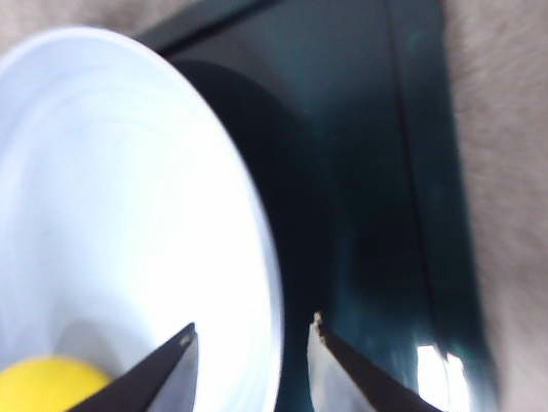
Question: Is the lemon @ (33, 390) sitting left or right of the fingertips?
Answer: left

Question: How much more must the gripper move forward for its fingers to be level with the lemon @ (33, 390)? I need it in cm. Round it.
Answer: 4

